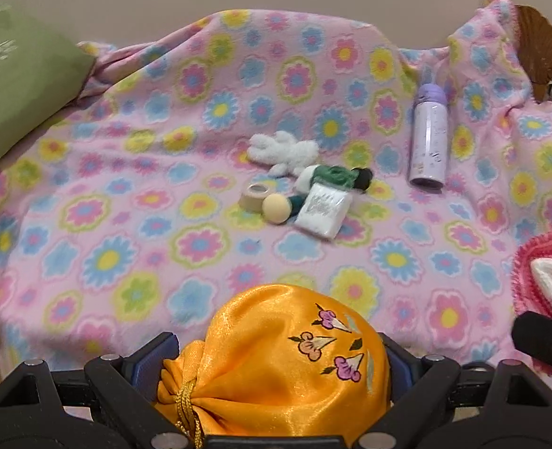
Any lilac bottle in view?

yes

Is the white plush toy at less than 400mm from the camera? If it isn't there, say "skip".

no

Now find how far pixel (477, 164) is from pixel (409, 68). I need it in millimetres. A rough figure will do.

211

